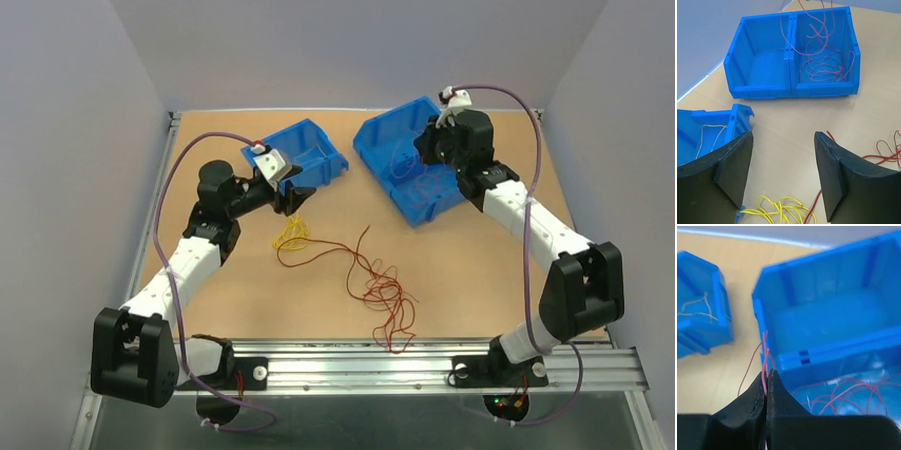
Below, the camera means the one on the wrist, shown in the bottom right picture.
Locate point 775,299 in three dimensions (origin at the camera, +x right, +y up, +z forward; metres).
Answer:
(-0.024, 0.067, 0.390)

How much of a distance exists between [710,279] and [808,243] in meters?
0.220

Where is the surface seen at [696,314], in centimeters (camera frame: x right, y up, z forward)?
(-19.2, 5.0, 45.0)

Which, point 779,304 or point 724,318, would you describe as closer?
point 724,318

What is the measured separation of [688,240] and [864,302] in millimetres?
449

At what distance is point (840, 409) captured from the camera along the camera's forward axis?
33.9 cm

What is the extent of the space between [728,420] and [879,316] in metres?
0.370

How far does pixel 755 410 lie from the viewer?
81 mm

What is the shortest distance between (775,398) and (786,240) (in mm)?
465

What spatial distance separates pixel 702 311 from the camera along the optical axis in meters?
0.451

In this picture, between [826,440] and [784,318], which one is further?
[784,318]

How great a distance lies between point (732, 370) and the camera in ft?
1.297

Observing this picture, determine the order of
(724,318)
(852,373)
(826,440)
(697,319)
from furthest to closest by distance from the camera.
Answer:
(697,319) > (724,318) > (852,373) > (826,440)

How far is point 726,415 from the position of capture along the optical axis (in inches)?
2.85

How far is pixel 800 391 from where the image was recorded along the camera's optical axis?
0.358 metres

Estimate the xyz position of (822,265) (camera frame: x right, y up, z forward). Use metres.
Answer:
(0.049, 0.108, 0.337)

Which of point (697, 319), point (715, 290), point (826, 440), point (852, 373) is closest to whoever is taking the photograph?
point (826, 440)

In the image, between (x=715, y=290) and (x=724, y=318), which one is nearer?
(x=724, y=318)

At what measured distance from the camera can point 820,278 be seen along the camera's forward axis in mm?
363

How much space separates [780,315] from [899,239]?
8.60 inches

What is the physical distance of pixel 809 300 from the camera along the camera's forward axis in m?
0.412

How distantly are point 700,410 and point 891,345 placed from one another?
0.321 m

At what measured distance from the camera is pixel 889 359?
30.5 centimetres
